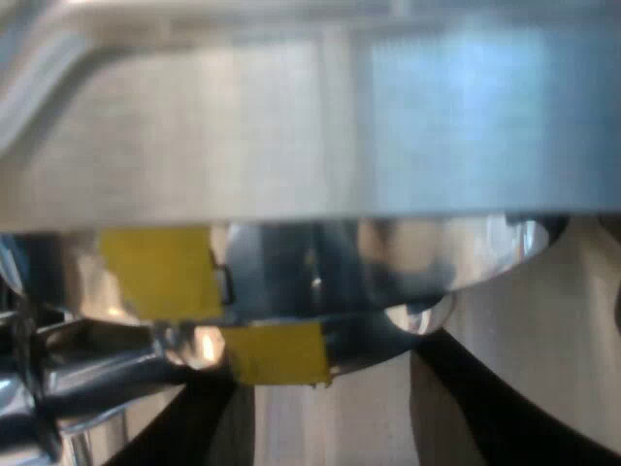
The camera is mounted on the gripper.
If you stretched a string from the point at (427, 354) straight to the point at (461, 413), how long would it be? 2 cm.
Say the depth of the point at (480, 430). 7 cm.
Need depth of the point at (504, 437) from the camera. 7 cm.
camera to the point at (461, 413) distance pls 8 cm.
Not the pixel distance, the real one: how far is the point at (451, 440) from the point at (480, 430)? 1 cm.
